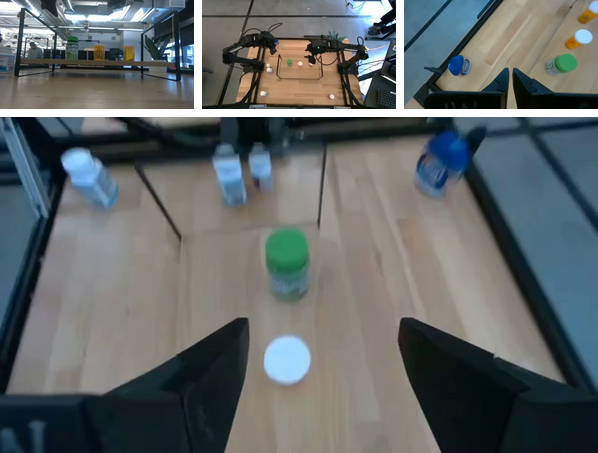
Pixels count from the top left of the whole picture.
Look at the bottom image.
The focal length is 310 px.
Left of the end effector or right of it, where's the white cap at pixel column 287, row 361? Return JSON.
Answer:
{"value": "left"}
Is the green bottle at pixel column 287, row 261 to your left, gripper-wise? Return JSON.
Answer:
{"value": true}
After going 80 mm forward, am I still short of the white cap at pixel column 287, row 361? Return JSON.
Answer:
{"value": true}
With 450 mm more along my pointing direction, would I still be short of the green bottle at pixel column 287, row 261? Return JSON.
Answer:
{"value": false}
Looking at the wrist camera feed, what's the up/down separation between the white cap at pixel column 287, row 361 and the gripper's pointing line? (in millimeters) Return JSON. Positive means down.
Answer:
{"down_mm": 118}
